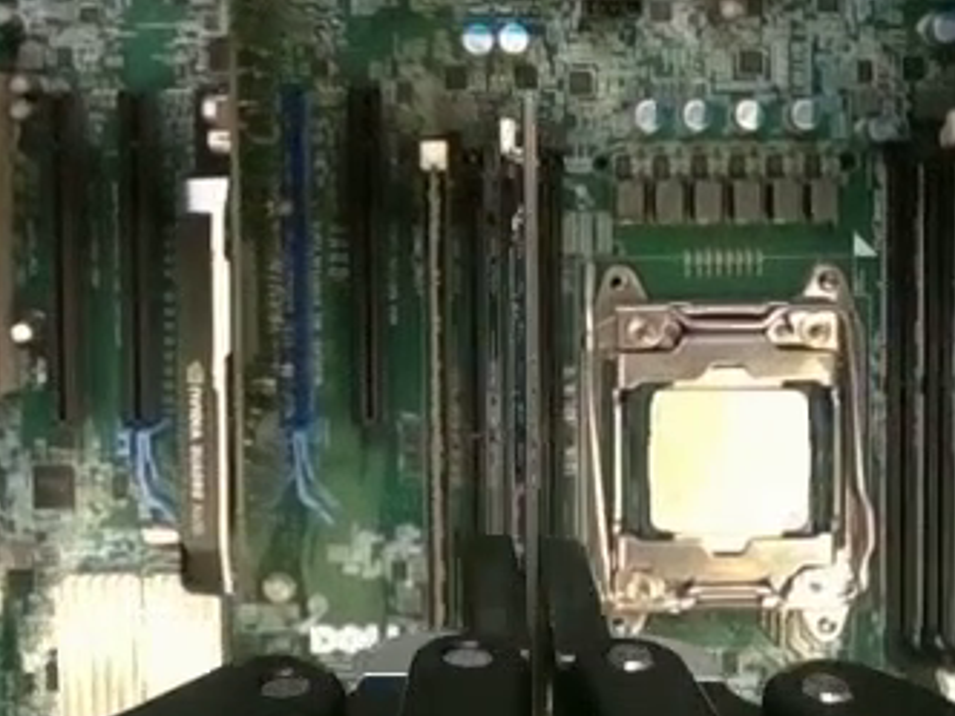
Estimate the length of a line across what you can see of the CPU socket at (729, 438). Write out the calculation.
Physical size ≈ 8.3 cm
Endpoints: (729, 303), (729, 608)
Size in the image = 608 - 303 = 305 px
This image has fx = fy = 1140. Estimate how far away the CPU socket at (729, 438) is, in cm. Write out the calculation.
Depth = focal length × physical size / size in the image = 1140 × 8.3 / 305 = 31.0 cm
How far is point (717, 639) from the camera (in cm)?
30.7
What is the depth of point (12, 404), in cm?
30.8
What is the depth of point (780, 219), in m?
0.301
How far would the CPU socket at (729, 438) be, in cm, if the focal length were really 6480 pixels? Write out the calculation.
Depth = focal length × physical size / size in the image = 6480 × 8.3 / 305 = 176.3 cm
